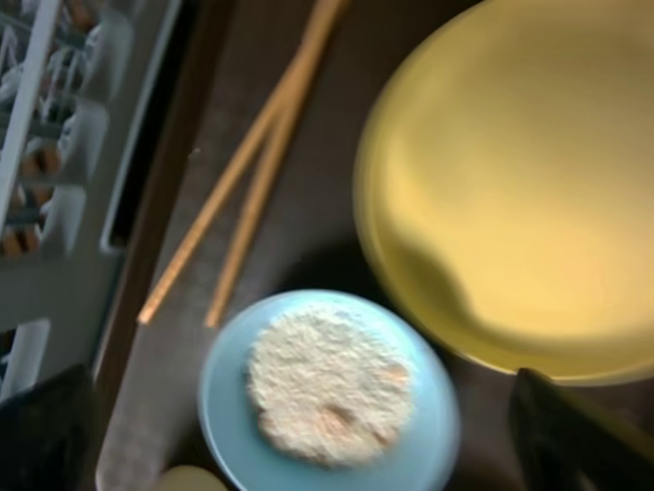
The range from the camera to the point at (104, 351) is two hundred sixty-four millimetres.
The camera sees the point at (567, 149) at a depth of two hundred twenty-two millimetres.
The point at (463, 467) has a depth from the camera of two hundred forty-nine millimetres.
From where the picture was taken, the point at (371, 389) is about two hundred forty-two millimetres away.
